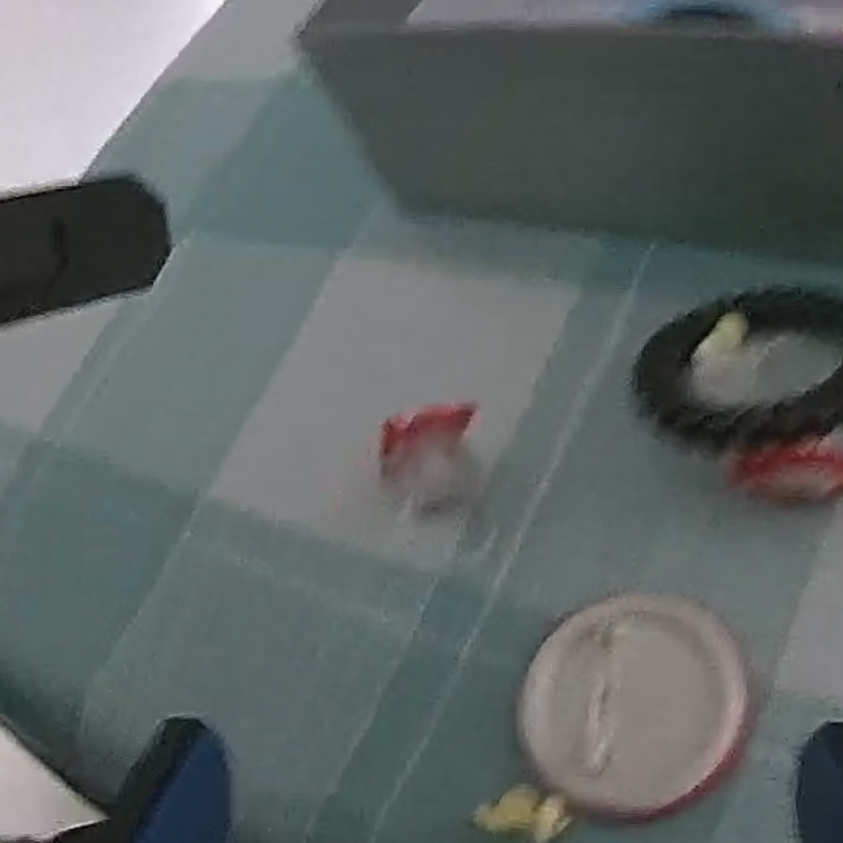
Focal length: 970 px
Prompt: Tell me how far into the scene the round badge @ (634, 703) sits, measured from the camera. Give it in centimetres. No need to be exact. Answer in a sentence.
Response: The round badge @ (634, 703) appears at a camera distance of 17 cm.

Prompt: Can you estimate how wide the round badge @ (634, 703) actually is? Give it in centimetres. No need to be exact. Answer in a sentence.
Response: Edge to edge, the round badge @ (634, 703) spans 4 cm.

Prompt: How far back from the lens is the grey box? Give it in centimetres. No need to be exact. Answer in a sentence.
Response: Judging by eye, the grey box is 19 cm from the camera.

